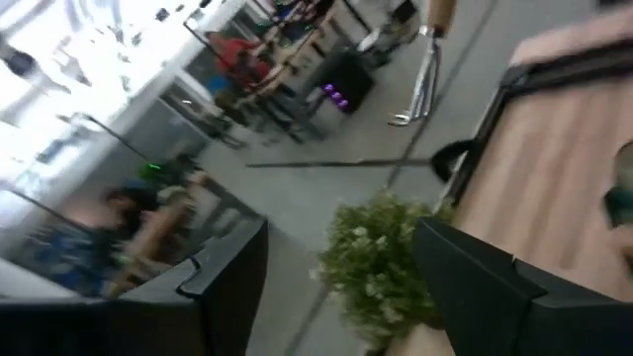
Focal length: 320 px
The bushy potted plant located at (x=381, y=259) or the point at (x=55, y=243): which one is nearer the camera?
Answer: bushy potted plant located at (x=381, y=259)
Who is nearer to the camera, the point at (x=471, y=72) or the point at (x=457, y=156)?
Answer: point at (x=457, y=156)
If I'm looking through this camera, how far away is the point at (x=387, y=131) in feet? A rough figure will do. Digits only.
Answer: 10
For this photo, is the point at (x=216, y=218) or the point at (x=512, y=322) closer to the camera?
Answer: point at (x=512, y=322)
What depth does the camera see the point at (x=126, y=265) at in feet? A rough figure will do. Digits only.
Answer: 9
How far is the bushy potted plant located at (x=381, y=259) from the point at (x=216, y=218) in feet? A rough figure will do. Digits only.
Answer: 10
In three-dimensional space, how far apart are the point at (x=387, y=131) and the point at (x=471, y=72) in feet? A rough figure will do. Digits only.
Answer: 3
